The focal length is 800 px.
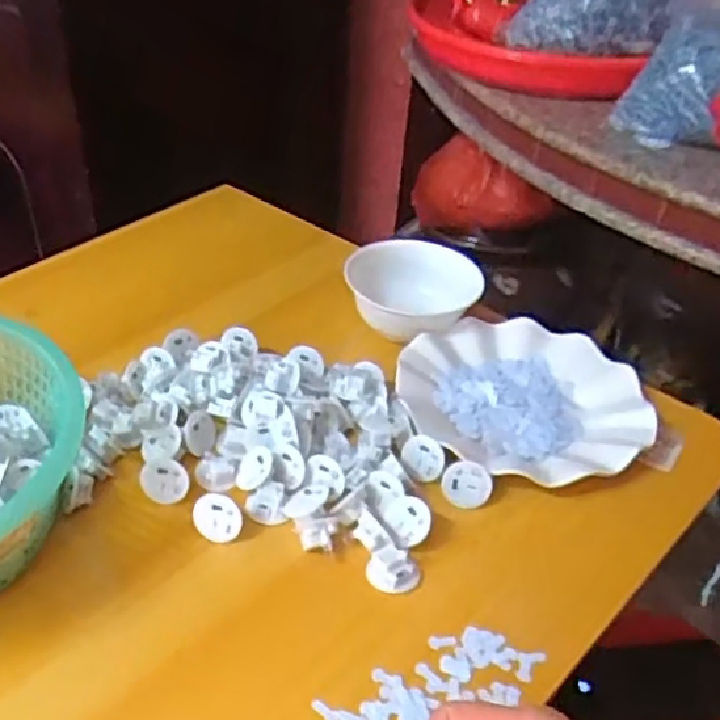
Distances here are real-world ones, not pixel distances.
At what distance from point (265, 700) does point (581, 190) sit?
0.615 metres

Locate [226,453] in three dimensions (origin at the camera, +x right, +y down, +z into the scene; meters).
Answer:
(-0.100, 0.070, 0.573)

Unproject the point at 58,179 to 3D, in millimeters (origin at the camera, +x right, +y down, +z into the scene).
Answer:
(-367, -213, 952)

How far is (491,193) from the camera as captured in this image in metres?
1.118

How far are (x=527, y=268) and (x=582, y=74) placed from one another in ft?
1.228

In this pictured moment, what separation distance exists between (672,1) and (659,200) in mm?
245

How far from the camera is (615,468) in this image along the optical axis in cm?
57.3

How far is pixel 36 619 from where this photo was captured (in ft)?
1.482

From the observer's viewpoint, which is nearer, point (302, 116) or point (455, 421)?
point (455, 421)

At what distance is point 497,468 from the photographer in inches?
22.23

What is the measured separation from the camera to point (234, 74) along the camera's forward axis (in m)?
1.259

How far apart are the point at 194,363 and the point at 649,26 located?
62.6 centimetres

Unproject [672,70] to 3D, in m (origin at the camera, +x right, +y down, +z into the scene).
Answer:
(0.285, -0.265, 0.823)

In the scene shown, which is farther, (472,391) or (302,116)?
(302,116)

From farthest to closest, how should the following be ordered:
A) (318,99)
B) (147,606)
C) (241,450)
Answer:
(318,99) → (241,450) → (147,606)

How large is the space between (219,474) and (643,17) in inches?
26.73

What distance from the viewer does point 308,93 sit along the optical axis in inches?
51.53

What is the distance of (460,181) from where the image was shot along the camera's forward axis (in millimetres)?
1152

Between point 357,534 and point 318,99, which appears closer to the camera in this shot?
point 357,534

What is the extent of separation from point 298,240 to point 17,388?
38.3cm

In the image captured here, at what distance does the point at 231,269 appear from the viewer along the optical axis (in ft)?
2.713

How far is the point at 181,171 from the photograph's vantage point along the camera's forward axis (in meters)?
1.372

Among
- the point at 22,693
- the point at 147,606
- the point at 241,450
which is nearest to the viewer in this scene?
the point at 22,693
